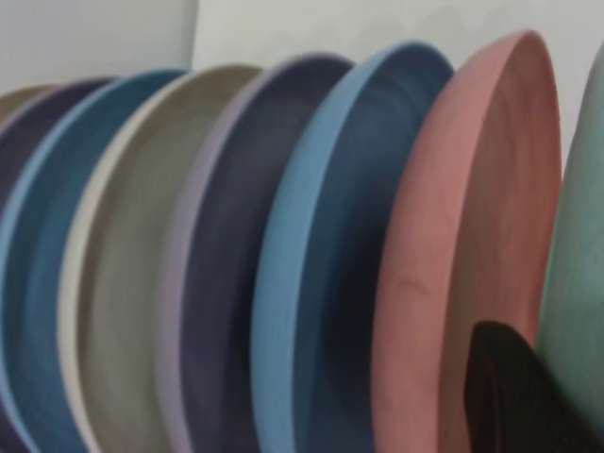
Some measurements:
Which is at less depth: the spot at pixel x=476, y=385 or the spot at pixel x=516, y=431?
A) the spot at pixel x=516, y=431 B) the spot at pixel x=476, y=385
=> A)
distance from camera to the spot at pixel x=568, y=384?
A) 10.1 cm B) 4.9 cm
=> A)
If I drew a straight line from the spot at pixel x=516, y=431 to the spot at pixel x=568, y=384, how long would it be?
A) 3.5 cm B) 2.0 cm
=> B)
From the spot at pixel x=476, y=385, how far is the spot at pixel x=591, y=431?
A) 2.9 cm B) 1.9 cm
=> A)
What depth does the camera see the spot at pixel x=517, y=392 at?
A) 17.9 cm B) 9.8 cm
=> B)
For this image, determine the depth of the spot at pixel x=591, y=431.
A) 19.8 cm B) 9.3 cm
=> B)
Give an estimate of the distance between the spot at pixel x=514, y=363 and the spot at pixel x=517, y=392.
=> 1.0 cm
